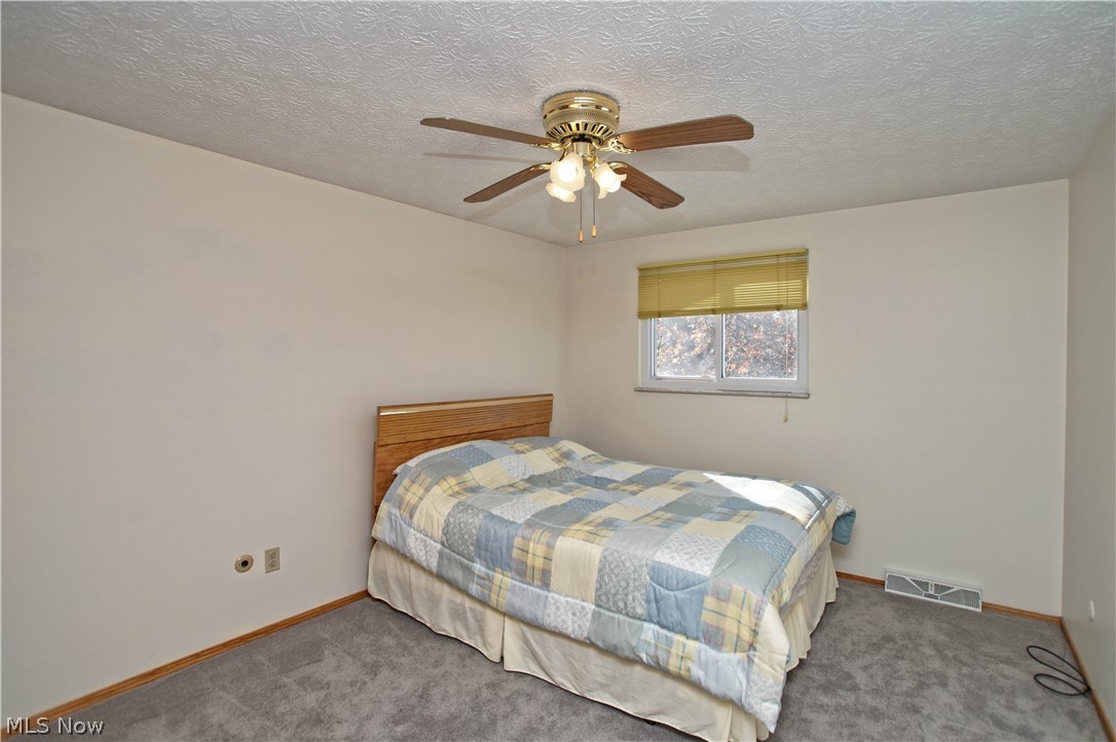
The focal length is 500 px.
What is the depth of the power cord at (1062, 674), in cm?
224.4
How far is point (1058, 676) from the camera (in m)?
2.227
